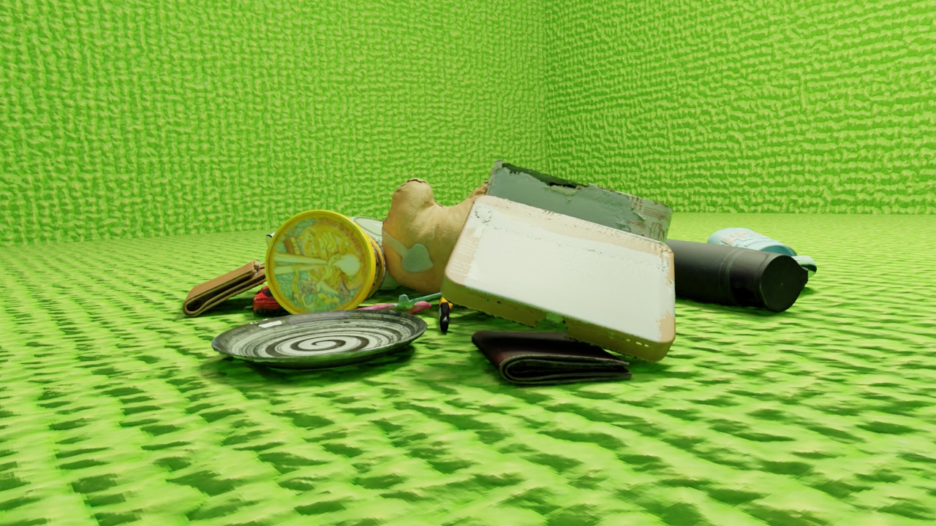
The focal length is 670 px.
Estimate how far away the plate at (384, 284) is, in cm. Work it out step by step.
Edge pixels: (266, 240), (397, 285)
True span ≈ 19.3 cm
Apparent span = √((397 − 266)² + (285 − 240)²) = 139 px
Distance from the camera = focal length × true span / apparent span = 670 × 19.3 / 139 = 93.0 cm
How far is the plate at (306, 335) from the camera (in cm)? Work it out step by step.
Edge pixels: (211, 347), (426, 329)
True span ≈ 18.3 cm
Apparent span = √((426 − 211)² + (347 − 329)²) = 216 px
Distance from the camera = focal length × true span / apparent span = 670 × 18.3 / 216 = 56.8 cm
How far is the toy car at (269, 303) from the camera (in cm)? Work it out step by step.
Edge pixels: (253, 313), (288, 313)
True span ≈ 4.1 cm
Apparent span = 288 − 253 = 35 px
Distance from the camera = focal length × true span / apparent span = 670 × 4.1 / 35 = 78.5 cm
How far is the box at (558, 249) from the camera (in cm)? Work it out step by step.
Edge pixels: (447, 262), (675, 330)
True span ≈ 21.4 cm
Apparent span = √((675 − 447)² + (330 − 262)²) = 238 px
Distance from the camera = focal length × true span / apparent span = 670 × 21.4 / 238 = 60.2 cm
